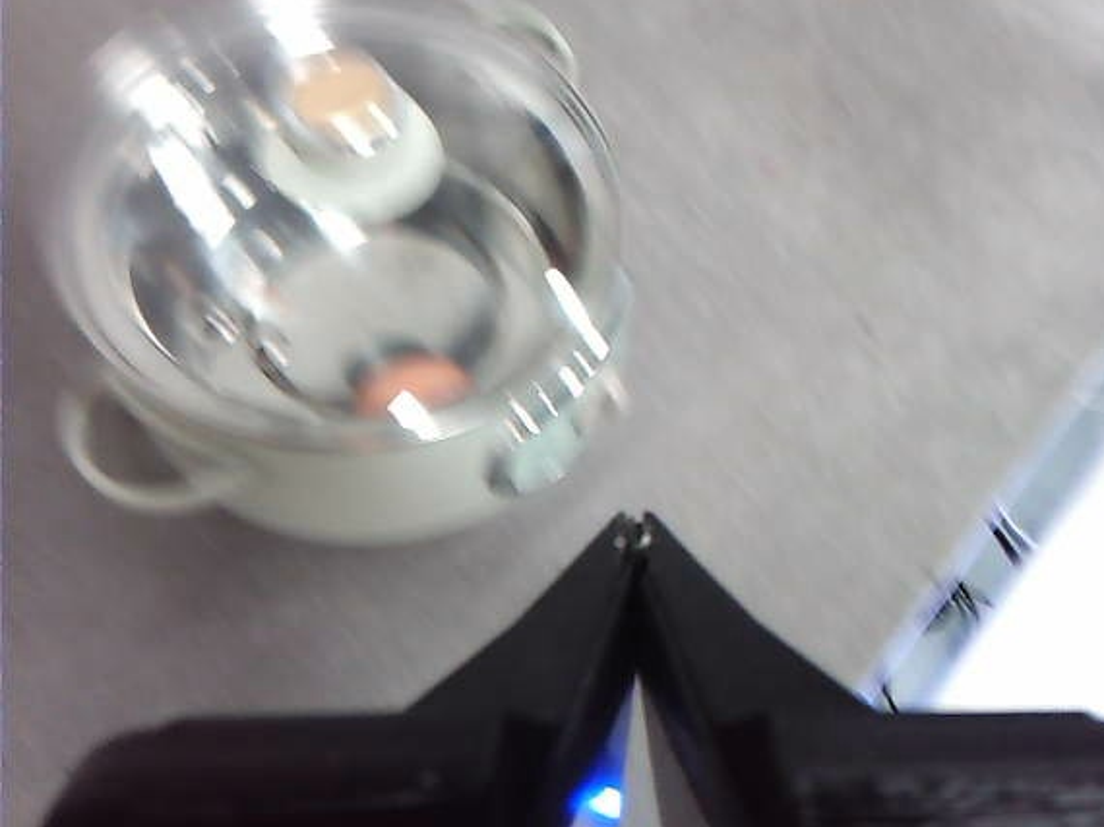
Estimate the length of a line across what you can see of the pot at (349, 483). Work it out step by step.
Actual size ≈ 23.3 cm
Opposite edges: (52, 275), (612, 240)
Size in pixels = √((612 - 52)² + (275 - 240)²) = 561 px
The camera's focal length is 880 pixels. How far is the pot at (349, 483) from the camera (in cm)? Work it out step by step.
Distance from the camera = focal length · actual size / size in pixels = 880 · 23.3 / 561 = 36.5 cm
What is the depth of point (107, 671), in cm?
41.7
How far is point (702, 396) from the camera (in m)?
0.535
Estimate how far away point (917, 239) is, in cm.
61.7
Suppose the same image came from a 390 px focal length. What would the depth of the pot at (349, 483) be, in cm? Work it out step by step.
Distance from the camera = focal length · actual size / size in pixels = 390 · 23.3 / 561 = 16.2 cm
